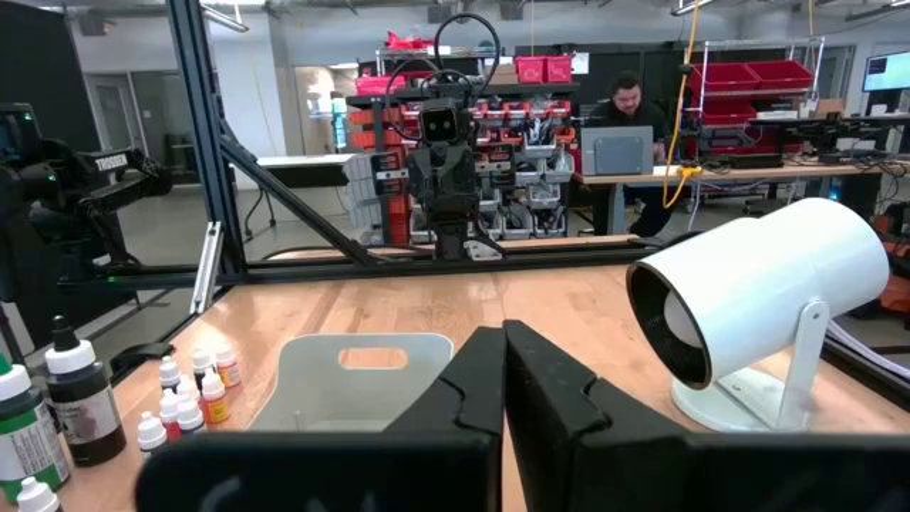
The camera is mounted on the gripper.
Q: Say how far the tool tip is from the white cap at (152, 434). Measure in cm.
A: 35.2 cm
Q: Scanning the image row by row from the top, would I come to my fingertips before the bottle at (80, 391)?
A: yes
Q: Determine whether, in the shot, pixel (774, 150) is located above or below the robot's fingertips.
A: above
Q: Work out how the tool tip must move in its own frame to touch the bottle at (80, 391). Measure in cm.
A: left 29.3 cm / down 15.7 cm / forward 19.1 cm
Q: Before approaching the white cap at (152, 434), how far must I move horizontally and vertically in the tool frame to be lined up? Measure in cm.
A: left 23.8 cm / down 18.6 cm
